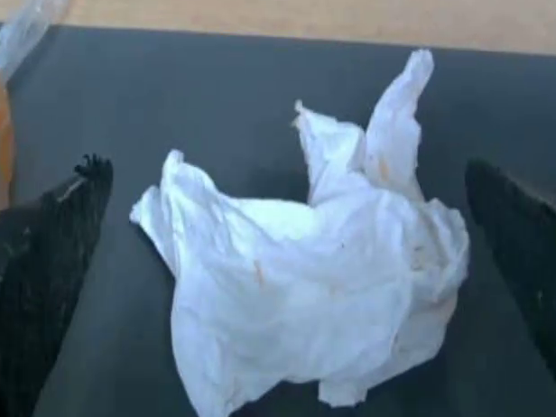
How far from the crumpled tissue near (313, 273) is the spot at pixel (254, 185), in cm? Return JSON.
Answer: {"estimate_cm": 4.9}
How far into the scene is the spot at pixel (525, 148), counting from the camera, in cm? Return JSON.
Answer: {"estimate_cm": 18.2}
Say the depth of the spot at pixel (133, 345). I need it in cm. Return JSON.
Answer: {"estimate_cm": 13.0}
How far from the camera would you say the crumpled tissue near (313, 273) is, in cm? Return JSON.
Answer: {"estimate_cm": 11.9}
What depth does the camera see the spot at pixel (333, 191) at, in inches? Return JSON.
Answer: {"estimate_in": 4.9}
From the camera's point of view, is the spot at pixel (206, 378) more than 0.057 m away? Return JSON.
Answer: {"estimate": true}
